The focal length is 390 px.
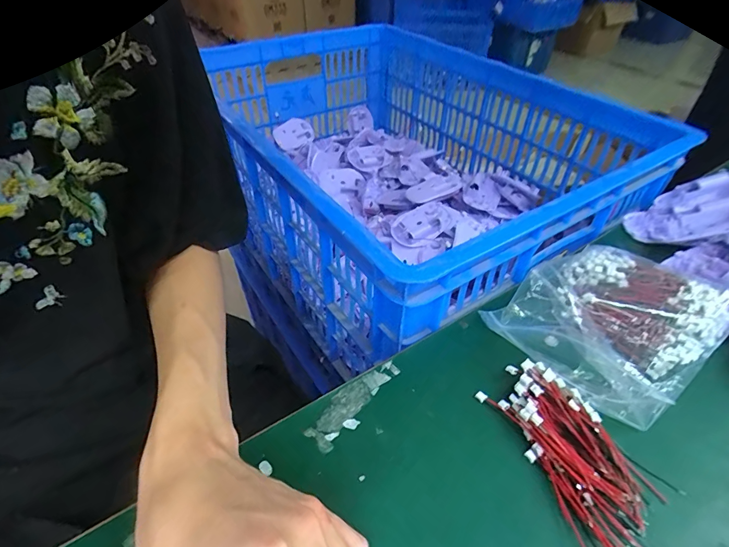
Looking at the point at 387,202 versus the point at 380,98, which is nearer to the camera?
the point at 387,202

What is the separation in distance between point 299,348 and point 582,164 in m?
0.536

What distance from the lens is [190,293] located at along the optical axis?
313mm

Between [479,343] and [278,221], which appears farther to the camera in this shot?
[278,221]

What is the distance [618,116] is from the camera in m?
0.497

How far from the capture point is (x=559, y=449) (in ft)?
0.824

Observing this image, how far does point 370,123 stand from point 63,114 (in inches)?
29.77

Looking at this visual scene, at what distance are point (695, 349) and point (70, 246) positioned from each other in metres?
0.448

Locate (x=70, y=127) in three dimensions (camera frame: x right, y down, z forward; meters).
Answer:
(-0.163, -0.081, 0.215)

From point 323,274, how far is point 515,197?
0.374 metres

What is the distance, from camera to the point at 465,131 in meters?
0.738

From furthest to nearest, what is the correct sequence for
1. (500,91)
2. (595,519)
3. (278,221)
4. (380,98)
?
1. (380,98)
2. (500,91)
3. (278,221)
4. (595,519)

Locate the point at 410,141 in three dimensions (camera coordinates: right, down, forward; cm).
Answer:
(9.8, -28.2, 82.6)

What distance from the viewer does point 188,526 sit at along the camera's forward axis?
0.590 ft

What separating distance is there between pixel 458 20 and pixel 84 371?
8.702 feet

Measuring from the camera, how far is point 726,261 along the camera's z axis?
34.8 centimetres

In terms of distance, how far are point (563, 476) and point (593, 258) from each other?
0.194 meters

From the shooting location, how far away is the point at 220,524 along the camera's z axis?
6.97 inches

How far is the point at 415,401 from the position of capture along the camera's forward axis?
0.966 feet

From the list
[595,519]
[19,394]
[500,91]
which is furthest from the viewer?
[500,91]

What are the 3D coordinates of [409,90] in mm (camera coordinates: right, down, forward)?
(94, -378, 803)

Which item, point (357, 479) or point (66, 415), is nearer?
point (357, 479)

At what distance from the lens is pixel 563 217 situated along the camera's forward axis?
14.13 inches
